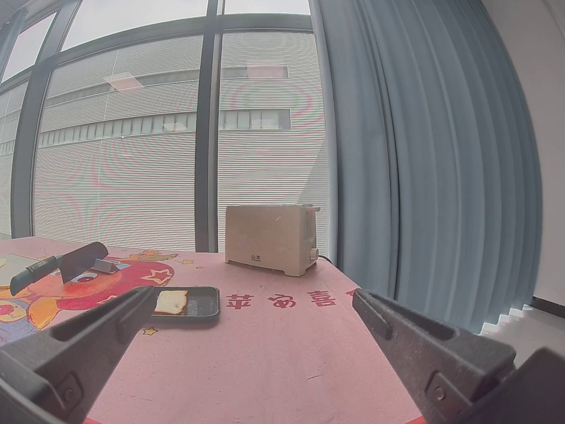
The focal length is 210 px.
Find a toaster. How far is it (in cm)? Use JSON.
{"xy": [265, 236], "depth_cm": 49.8}
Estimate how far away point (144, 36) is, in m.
1.095
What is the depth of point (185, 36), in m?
1.110
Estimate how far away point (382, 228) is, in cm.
74.1
